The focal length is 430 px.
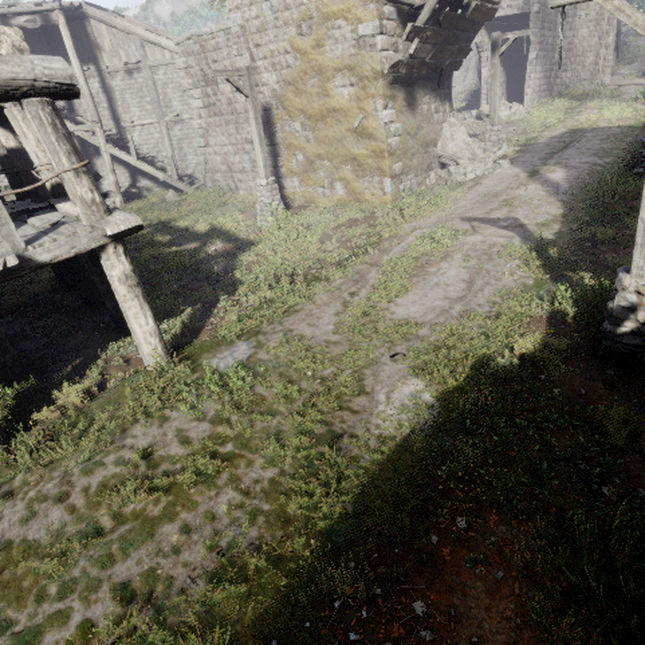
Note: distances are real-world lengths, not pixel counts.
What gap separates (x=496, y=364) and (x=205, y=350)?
16.4 feet

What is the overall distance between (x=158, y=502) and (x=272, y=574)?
5.56 feet

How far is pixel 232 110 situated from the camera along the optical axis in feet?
60.3

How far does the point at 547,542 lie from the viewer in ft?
12.9

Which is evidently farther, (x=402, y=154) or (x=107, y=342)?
(x=402, y=154)

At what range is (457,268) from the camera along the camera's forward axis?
29.7ft

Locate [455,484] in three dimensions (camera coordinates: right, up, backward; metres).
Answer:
(1.45, -1.74, -4.67)

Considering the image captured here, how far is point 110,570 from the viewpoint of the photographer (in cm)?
449

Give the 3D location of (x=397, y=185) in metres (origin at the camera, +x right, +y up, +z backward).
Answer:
(2.65, 4.81, -14.49)

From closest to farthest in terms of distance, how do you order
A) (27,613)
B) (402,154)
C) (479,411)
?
(27,613), (479,411), (402,154)

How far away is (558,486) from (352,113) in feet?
41.8

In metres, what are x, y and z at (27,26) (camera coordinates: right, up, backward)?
(-14.41, 14.63, -21.40)

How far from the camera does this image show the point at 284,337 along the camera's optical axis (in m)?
7.73

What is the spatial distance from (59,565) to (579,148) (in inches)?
780

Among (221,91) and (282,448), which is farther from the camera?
(221,91)

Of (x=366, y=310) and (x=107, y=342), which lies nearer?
(x=366, y=310)

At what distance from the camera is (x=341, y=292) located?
898 centimetres

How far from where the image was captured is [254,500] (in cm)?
485

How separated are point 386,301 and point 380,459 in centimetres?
392

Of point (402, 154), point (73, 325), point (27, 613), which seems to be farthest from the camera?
point (402, 154)

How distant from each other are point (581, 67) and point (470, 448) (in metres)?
34.0

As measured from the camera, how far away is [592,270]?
26.9 ft

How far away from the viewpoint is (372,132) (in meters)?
13.5
